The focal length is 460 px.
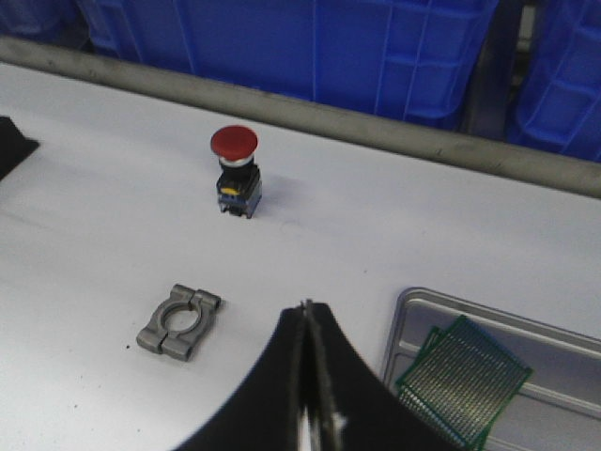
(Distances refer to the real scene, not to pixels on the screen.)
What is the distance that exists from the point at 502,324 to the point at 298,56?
0.29 meters

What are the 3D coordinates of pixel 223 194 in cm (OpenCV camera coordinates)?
(-6.4, -1.8, 40.0)

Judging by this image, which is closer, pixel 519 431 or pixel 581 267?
pixel 519 431

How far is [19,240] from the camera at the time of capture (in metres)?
0.40

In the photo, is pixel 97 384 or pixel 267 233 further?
pixel 267 233

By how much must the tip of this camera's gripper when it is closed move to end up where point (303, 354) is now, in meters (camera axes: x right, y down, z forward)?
(-0.002, -0.005, -0.027)

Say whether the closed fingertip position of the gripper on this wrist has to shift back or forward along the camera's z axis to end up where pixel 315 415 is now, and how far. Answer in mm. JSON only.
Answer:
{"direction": "back", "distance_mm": 24}

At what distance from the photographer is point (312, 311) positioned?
4.26 inches

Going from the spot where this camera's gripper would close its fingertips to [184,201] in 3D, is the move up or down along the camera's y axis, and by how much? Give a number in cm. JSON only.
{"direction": "up", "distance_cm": 4.4}

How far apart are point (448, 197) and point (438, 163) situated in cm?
4.7

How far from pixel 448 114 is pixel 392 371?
0.25 metres

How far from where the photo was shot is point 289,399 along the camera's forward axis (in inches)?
2.92

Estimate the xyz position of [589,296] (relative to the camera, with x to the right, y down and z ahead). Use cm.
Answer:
(23.0, 6.4, 36.8)

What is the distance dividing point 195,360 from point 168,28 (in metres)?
0.33

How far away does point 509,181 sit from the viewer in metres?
0.45

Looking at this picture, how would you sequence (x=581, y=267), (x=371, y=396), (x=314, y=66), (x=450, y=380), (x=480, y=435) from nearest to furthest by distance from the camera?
(x=371, y=396)
(x=480, y=435)
(x=450, y=380)
(x=581, y=267)
(x=314, y=66)

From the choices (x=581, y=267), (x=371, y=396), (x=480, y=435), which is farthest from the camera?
(x=581, y=267)

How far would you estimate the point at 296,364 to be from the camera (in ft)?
0.28

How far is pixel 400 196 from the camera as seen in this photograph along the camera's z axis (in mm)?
438

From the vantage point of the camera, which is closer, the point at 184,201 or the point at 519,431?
the point at 519,431

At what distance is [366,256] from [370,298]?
0.131ft

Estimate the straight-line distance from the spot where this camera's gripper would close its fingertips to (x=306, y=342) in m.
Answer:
0.02

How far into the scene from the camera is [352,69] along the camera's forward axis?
0.43 m

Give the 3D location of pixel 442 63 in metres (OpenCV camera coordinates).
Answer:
(0.124, -0.129, 0.397)

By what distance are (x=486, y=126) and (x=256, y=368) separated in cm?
42.5

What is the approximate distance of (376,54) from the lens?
0.41 m

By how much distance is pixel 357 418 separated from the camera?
68 mm
